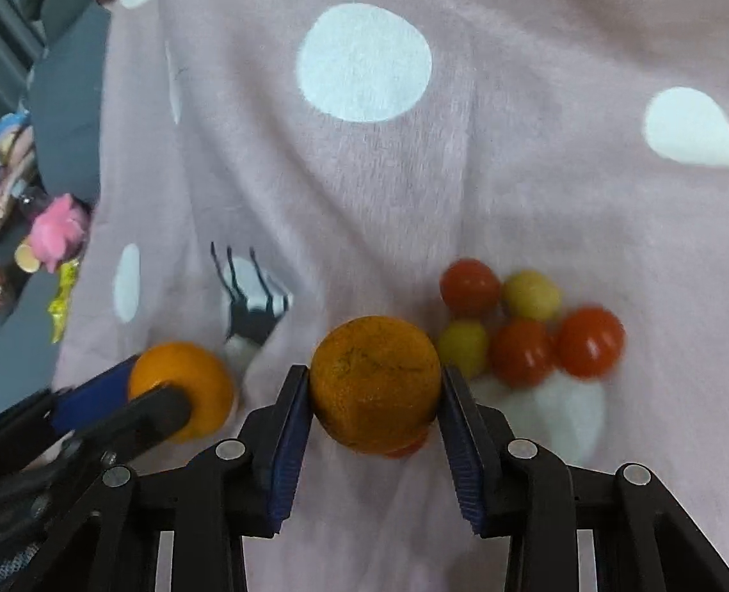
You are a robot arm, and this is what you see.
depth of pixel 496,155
19.0 centimetres
